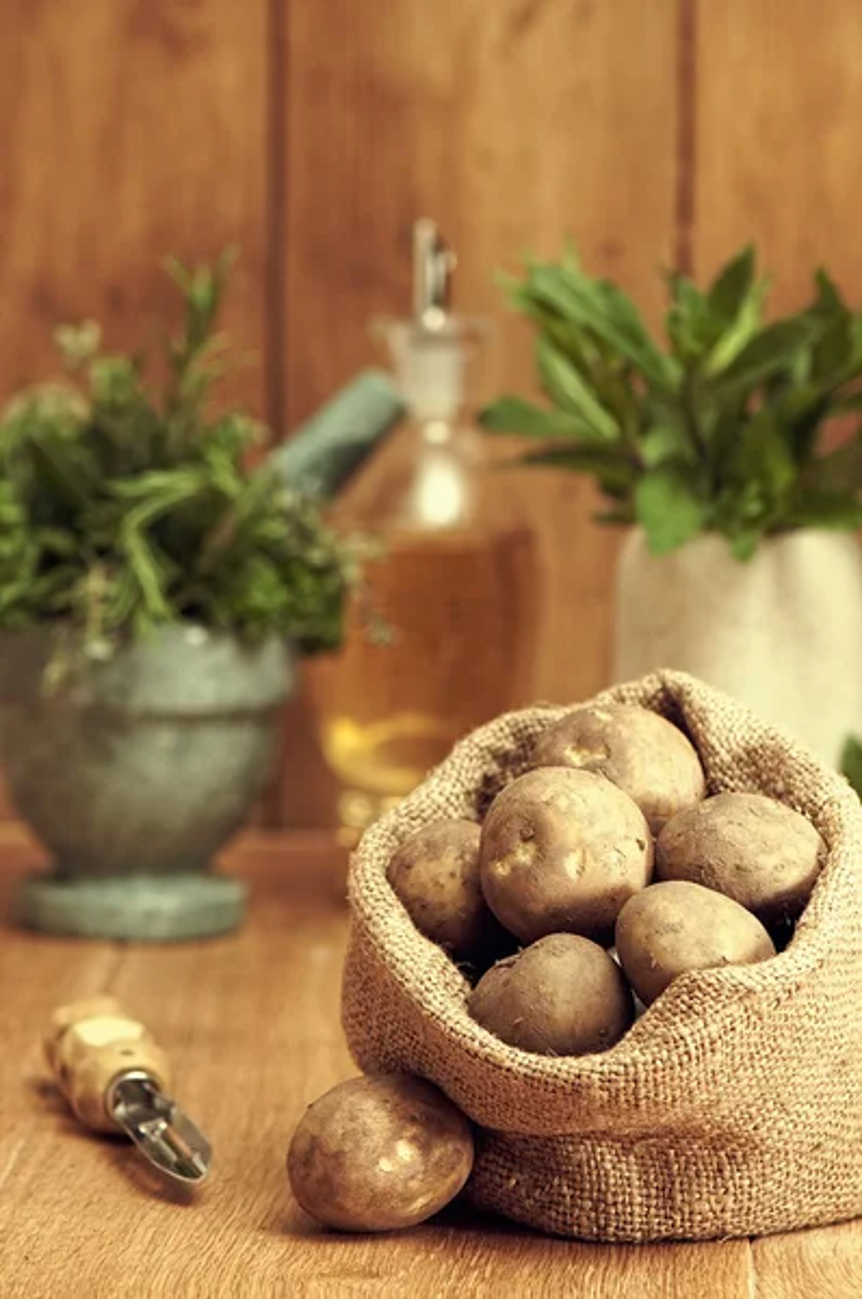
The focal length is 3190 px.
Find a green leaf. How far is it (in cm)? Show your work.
Location: (603, 319)
Edge pixels: (536, 267), (676, 377)
Size in pixels = sqrt((676 - 536)**2 + (377 - 267)**2) = 178 px
Physical size ~ 7.6 cm
Depth = focal length * physical size / size in pixels = 3190 * 7.6 / 178 = 136.2 cm
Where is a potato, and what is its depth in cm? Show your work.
Location: (380, 1155)
Edge pixels: (289, 1176), (471, 1131)
Size in pixels = sqrt((471 - 289)**2 + (1176 - 1131)**2) = 187 px
Physical size ~ 5.6 cm
Depth = focal length * physical size / size in pixels = 3190 * 5.6 / 187 = 95.5 cm
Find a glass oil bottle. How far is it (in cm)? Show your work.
Location: (427, 572)
Edge pixels: (354, 841), (436, 230)
Size in pixels = sqrt((436 - 354)**2 + (841 - 230)**2) = 616 px
Physical size ~ 28.4 cm
Depth = focal length * physical size / size in pixels = 3190 * 28.4 / 616 = 147.1 cm
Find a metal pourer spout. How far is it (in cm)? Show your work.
Location: (432, 276)
Edge pixels: (427, 219), (434, 327)
Size in pixels = sqrt((434 - 427)**2 + (327 - 219)**2) = 108 px
Physical size ~ 5.0 cm
Depth = focal length * physical size / size in pixels = 3190 * 5.0 / 108 = 147.7 cm
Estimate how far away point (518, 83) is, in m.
1.618
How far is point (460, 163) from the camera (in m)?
1.626
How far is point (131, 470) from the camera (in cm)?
140.2
